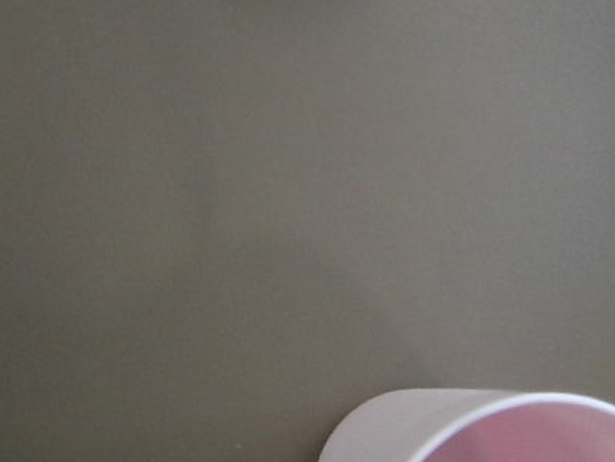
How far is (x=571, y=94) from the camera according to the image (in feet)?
0.749

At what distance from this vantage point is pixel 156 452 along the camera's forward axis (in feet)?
0.633

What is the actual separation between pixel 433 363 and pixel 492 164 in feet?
0.217

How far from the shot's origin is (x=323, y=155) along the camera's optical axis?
0.689 ft

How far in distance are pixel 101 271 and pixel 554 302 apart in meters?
0.140

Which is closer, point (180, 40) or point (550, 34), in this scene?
point (180, 40)

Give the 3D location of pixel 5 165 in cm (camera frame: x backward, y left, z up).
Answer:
(-19.2, 8.3, 1.8)

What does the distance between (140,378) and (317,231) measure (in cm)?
6.5

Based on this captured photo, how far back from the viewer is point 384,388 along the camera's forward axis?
0.679ft

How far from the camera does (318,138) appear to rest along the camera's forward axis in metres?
0.210

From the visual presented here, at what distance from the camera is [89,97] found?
0.198 meters

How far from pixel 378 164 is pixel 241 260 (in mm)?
52

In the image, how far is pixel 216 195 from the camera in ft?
0.665

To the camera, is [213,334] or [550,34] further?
[550,34]

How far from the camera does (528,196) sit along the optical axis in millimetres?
222

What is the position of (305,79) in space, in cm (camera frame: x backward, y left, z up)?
(-21.1, 0.1, 4.6)

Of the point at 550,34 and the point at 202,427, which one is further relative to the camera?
the point at 550,34

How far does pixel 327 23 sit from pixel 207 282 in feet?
0.289

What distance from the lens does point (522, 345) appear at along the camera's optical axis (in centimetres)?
21.7

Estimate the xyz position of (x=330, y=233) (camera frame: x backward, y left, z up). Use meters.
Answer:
(-0.208, -0.007, -0.001)

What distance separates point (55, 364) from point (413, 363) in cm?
10.2
